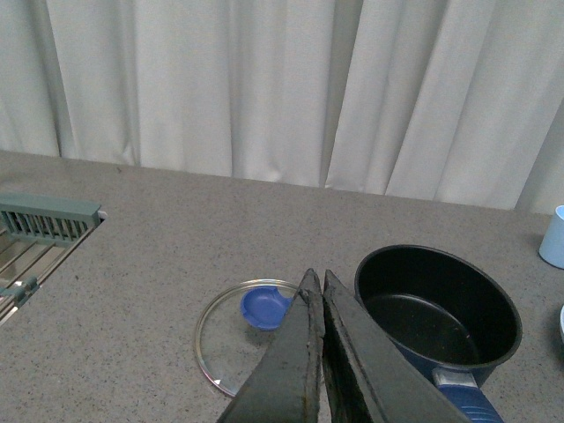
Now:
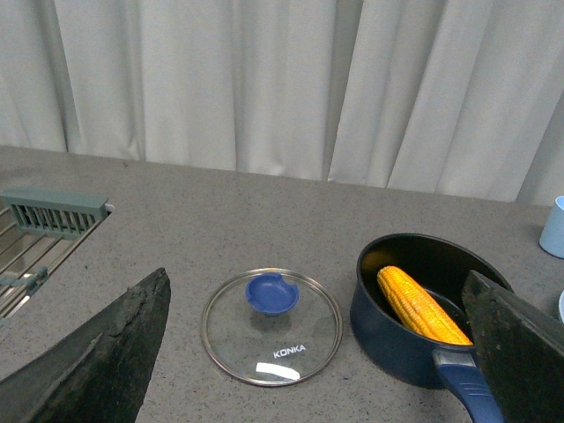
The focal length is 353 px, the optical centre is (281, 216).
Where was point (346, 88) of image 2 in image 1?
[344, 94]
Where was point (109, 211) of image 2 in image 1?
[102, 219]
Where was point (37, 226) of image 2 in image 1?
[28, 232]
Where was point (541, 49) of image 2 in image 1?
[542, 56]
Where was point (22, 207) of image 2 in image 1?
[12, 214]
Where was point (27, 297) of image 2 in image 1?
[16, 308]
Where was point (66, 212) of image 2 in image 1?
[58, 219]
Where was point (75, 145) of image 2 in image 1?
[68, 150]
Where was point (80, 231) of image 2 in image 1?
[72, 238]
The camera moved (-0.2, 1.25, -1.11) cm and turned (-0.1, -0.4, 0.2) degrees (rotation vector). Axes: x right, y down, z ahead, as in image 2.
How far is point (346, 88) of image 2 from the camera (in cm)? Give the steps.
Same point in image 1: (344, 94)
Lens distortion: small
Corrected for the turn = (344, 94) rotated by (0.1, 0.4, -0.2) degrees = (346, 93)
Shift in y = 93 − 88 = 5 px, too small to triangulate
Depth by eye ≈ 61.9 cm
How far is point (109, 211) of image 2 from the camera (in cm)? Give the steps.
Same point in image 1: (102, 219)
Lens distortion: small
Corrected for the turn = (102, 219) rotated by (0.1, 0.4, -0.2) degrees = (105, 219)
Shift in y = 219 − 211 = 8 px, too small to triangulate
Depth by eye ≈ 63.0 cm
